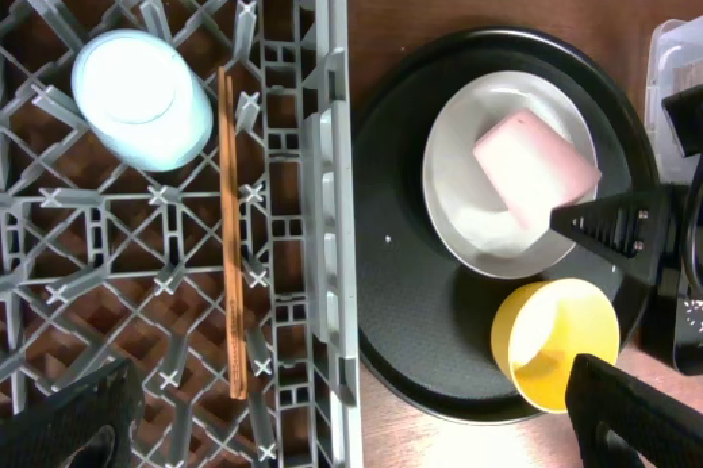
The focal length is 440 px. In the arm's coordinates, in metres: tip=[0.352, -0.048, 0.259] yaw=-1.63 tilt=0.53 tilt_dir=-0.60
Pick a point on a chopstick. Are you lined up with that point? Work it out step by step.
Chopstick: at (231, 257)
Where the gripper would land: (261, 269)
Offset right in the image: about -0.022 m
Offset up in the image: about 0.009 m
Image right, in the arm's axes = (cos(yaw), sin(yaw)) = (cos(-1.63), sin(-1.63)) = (-0.059, -0.998)
Image up, in the arm's axes = (-sin(yaw), cos(yaw)) = (0.998, -0.059)
Move = offset right * image right + offset up * image up = -0.022 * (-0.059, -0.998) + 0.009 * (0.998, -0.059) = (0.010, 0.021) m
Target = tip + move = (0.352, -0.048) + (0.010, 0.021) = (0.362, -0.027) m
Distance to move = sqrt(0.010^2 + 0.021^2) = 0.023 m
Lined up (within 0.02 m)? 0.023 >= 0.02, so no
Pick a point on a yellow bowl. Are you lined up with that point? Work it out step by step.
Yellow bowl: at (556, 321)
Where the gripper would land: (261, 269)
Offset right in the image: about 0.291 m
Offset up in the image: about -0.060 m
Image right, in the arm's axes = (cos(yaw), sin(yaw)) = (cos(-1.63), sin(-1.63)) = (-0.059, -0.998)
Image up, in the arm's axes = (-sin(yaw), cos(yaw)) = (0.998, -0.059)
Move = offset right * image right + offset up * image up = 0.291 * (-0.059, -0.998) + (-0.060) * (0.998, -0.059) = (-0.077, -0.287) m
Target = tip + move = (0.352, -0.048) + (-0.077, -0.287) = (0.275, -0.335) m
Distance to move = sqrt((-0.077)^2 + (-0.287)^2) = 0.297 m
Lined up (within 0.02 m)? 0.297 >= 0.02, so no
